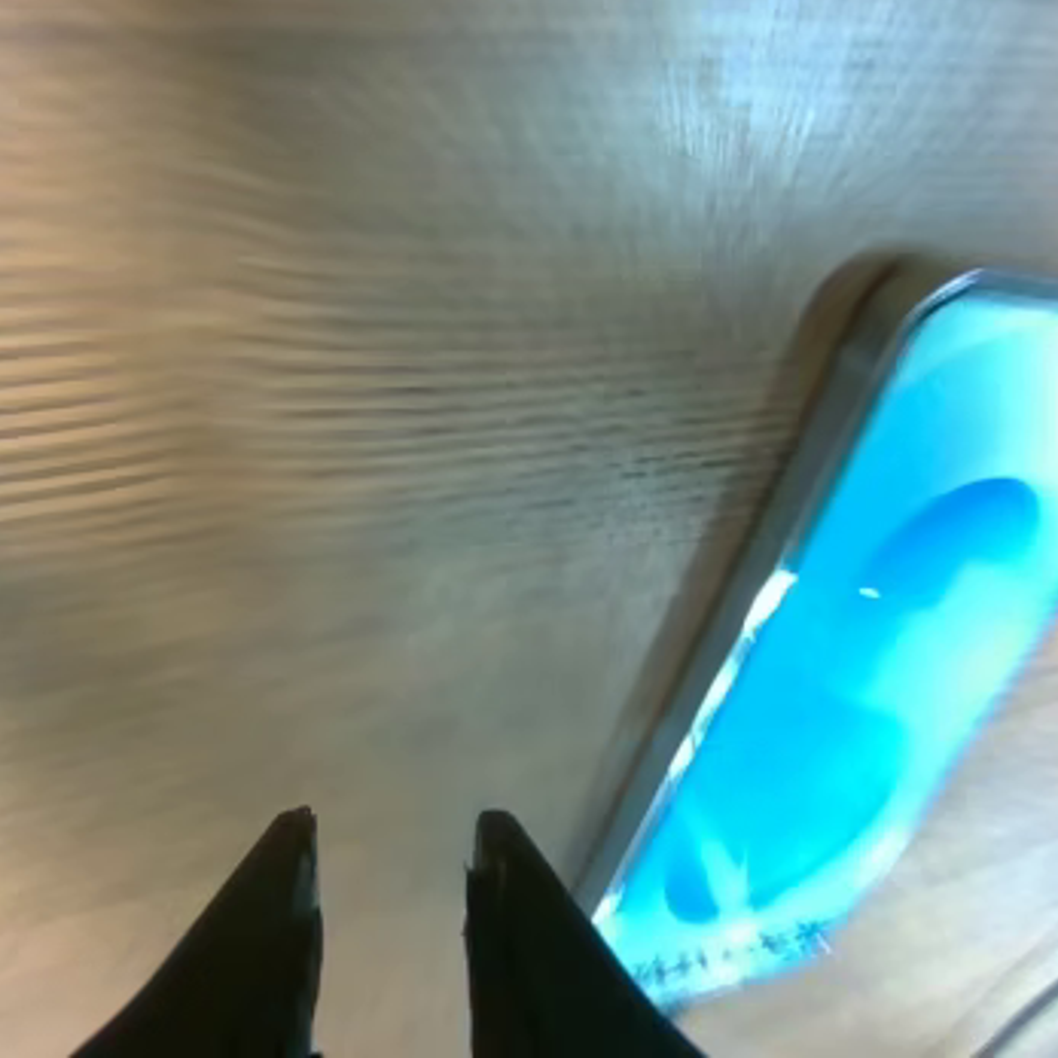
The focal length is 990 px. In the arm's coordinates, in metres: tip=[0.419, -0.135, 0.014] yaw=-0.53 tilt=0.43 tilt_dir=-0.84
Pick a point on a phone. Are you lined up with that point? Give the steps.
Phone: at (1013, 397)
Spot straight below the gripper: (321, 706)
Error right in the image ~ 0.089 m
Error up in the image ~ 0.027 m
Image right, in the arm's axes = (cos(yaw), sin(yaw)) = (cos(-0.53), sin(-0.53)) = (0.863, -0.506)
Image up, in the arm's axes = (-sin(yaw), cos(yaw)) = (0.506, 0.863)
Move = error right * image right + error up * image up = 0.089 * (0.863, -0.506) + 0.027 * (0.506, 0.863) = (0.090, -0.022) m
Target = tip + move = (0.419, -0.135) + (0.090, -0.022) = (0.509, -0.157) m
Length of the move = sqrt(0.090**2 + (-0.022)**2) = 0.093 m
Lined up (within 0.02 m)? 0.093 >= 0.02, so no
